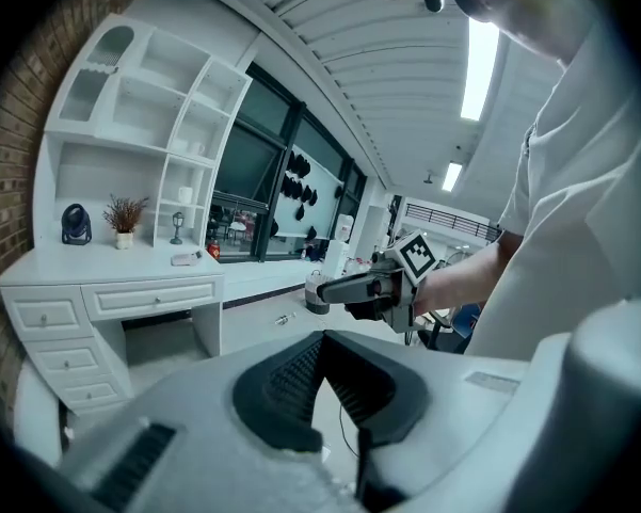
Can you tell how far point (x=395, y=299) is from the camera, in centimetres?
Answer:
It's about 23.3 cm away.
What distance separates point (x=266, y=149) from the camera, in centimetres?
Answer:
About 170.0 cm from the camera.
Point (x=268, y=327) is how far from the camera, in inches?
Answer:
Its depth is about 57.4 in.
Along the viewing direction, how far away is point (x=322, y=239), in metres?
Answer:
The camera is 3.259 m from point (x=322, y=239).
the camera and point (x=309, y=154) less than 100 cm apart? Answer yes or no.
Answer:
no
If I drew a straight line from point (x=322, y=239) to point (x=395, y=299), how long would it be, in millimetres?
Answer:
Roughly 3056 mm.
